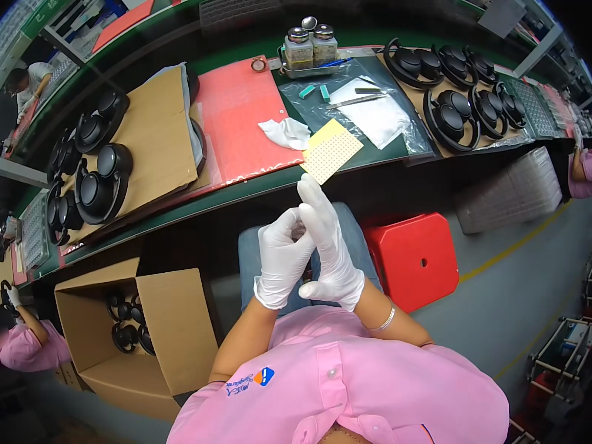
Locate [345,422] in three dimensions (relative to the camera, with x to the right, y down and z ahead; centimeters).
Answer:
(5.0, 18.2, 14.6)

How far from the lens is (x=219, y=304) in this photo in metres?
1.161

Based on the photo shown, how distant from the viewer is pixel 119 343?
2.498ft

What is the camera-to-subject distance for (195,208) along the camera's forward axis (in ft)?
1.378

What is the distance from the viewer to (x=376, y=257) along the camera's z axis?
72.5 cm

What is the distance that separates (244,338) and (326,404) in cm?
17.8

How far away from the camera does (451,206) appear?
1133 millimetres

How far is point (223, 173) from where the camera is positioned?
419mm

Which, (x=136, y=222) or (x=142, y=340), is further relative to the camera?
(x=142, y=340)

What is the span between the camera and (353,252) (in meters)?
0.544

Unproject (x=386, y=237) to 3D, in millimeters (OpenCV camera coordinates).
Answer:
(287, 47, 683)

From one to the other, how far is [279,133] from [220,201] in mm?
172

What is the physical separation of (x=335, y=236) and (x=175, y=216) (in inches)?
13.11

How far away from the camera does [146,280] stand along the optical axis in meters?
0.498

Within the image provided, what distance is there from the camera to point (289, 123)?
1.336ft

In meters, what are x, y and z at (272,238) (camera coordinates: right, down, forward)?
(-0.030, 0.022, 0.291)

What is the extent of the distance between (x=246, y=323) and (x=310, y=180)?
230mm

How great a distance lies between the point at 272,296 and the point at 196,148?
0.946 ft

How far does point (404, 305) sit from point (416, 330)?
362mm
